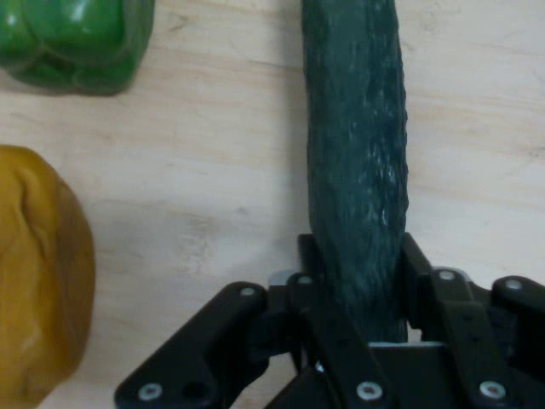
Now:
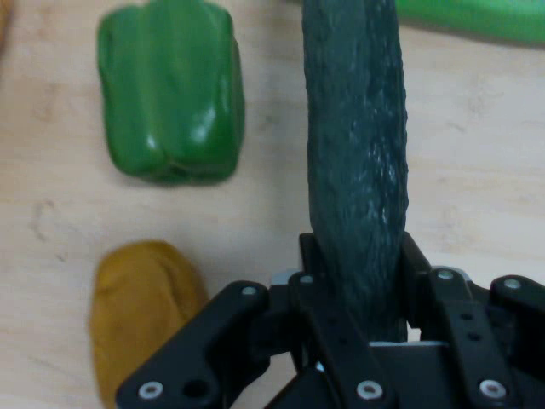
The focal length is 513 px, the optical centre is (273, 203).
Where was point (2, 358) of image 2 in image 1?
out of view
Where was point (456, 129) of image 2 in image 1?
[402, 49]
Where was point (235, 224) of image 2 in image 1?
[134, 144]
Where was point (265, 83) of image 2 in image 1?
out of view
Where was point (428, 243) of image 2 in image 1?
hidden
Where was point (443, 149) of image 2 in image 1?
hidden
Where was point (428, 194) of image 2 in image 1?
hidden
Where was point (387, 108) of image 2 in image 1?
moved
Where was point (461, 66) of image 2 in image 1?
out of view
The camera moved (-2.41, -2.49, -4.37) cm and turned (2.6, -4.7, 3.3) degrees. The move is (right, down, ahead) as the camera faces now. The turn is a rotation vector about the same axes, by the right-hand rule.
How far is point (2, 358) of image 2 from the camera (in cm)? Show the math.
In image 1: out of view, so can't triangulate
Depth by eye ≈ 28.1 cm
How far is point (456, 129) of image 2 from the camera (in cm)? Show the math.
In image 1: (402, 49)
Lens distortion: small
Without the rotation = (402, 49) rotated by (-2.6, 4.7, -3.3) degrees = (437, 62)
Disparity in y = 62 − 129 = -67 px
Pixels from centre = 62 − 203 = -141 px
Depth = (focal length × move down − pixels from centre × move ahead) / disparity = (513 × (-2.49) − (-141) × (-4.37)) / (-67) = (-1277.37 − 616.17) / (-67) = -1893.54 / (-67) = 28.3 cm
